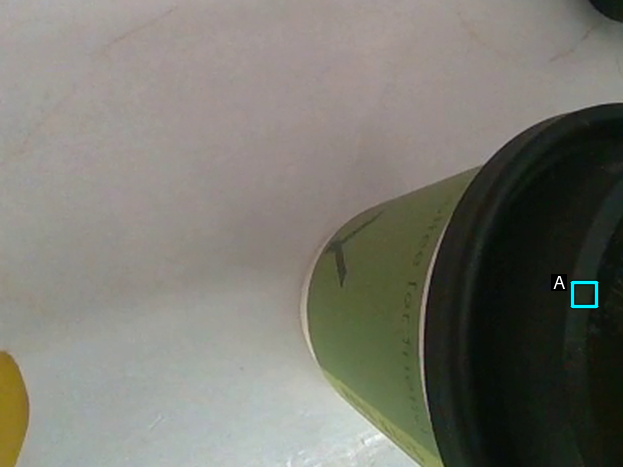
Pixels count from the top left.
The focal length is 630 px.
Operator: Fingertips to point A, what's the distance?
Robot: approximately 3.8 centimetres
